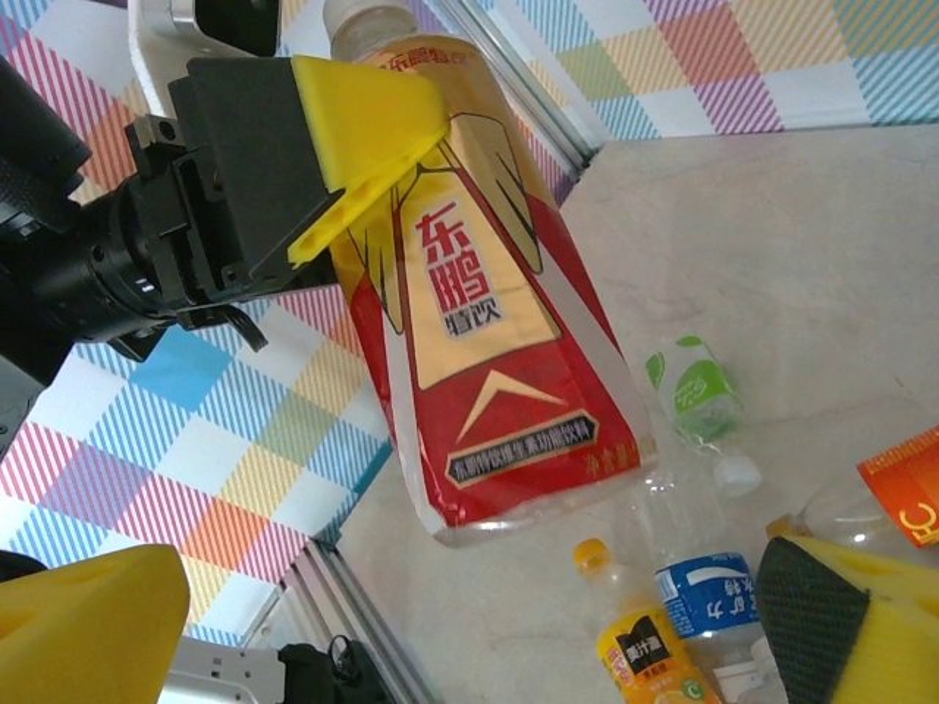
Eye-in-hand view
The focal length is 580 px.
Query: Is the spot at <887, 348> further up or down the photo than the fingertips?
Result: up
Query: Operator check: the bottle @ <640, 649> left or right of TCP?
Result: right
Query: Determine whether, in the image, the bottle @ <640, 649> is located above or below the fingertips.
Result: below
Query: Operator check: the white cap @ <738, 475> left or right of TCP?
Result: right
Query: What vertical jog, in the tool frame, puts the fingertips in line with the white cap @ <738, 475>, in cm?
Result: down: 20.4
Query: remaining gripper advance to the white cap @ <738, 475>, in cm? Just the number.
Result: 28.4
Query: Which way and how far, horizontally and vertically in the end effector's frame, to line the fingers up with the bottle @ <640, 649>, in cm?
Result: right: 12.2, then down: 28.9
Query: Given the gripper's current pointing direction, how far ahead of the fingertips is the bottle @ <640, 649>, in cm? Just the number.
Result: 20.1
